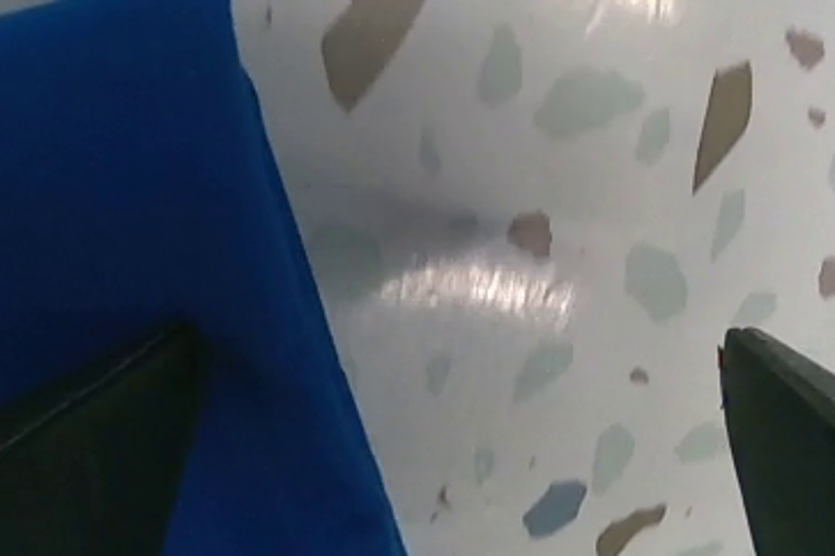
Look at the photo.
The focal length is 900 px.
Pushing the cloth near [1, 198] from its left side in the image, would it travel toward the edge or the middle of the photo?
the middle
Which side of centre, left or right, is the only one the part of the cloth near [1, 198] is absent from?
right
